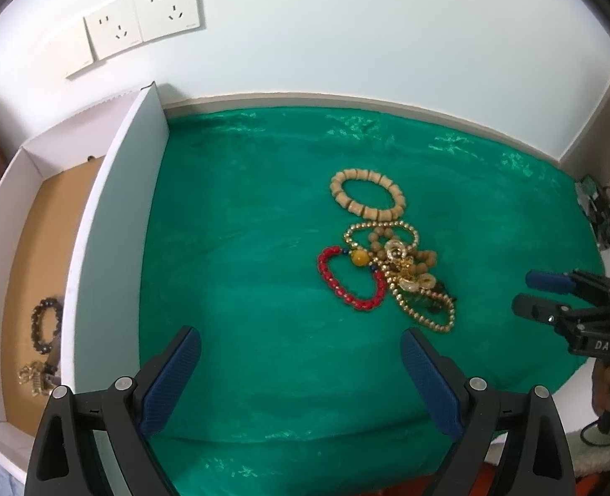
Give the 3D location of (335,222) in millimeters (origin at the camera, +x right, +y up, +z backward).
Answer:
(34, 28, -287)

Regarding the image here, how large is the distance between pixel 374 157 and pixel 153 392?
368mm

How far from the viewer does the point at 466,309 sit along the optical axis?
24.9 cm

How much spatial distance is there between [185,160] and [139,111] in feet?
0.333

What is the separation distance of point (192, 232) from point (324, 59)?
296 millimetres

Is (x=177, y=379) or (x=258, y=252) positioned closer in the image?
(x=177, y=379)

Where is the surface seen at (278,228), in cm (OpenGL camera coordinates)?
(-2.8, 2.1, -27.7)

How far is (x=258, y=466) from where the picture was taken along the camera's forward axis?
161 millimetres

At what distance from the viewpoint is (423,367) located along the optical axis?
0.082 metres

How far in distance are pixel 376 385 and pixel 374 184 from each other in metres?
0.239

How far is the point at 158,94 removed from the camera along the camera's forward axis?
295 mm

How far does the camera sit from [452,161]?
0.371 metres

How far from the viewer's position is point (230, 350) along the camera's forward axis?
0.211 m

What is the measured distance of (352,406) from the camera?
0.195m

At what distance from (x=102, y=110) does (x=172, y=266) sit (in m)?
0.280

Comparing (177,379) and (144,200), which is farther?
(144,200)

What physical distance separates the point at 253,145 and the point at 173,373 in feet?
1.069

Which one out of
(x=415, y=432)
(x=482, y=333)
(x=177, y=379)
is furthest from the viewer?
(x=482, y=333)

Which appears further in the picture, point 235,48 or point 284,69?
point 284,69

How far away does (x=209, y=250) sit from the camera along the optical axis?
0.840 feet

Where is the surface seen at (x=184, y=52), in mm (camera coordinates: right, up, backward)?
(-163, 272, -249)

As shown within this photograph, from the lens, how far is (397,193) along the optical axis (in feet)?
1.008

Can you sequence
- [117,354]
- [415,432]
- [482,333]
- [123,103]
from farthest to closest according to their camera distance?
1. [123,103]
2. [482,333]
3. [415,432]
4. [117,354]
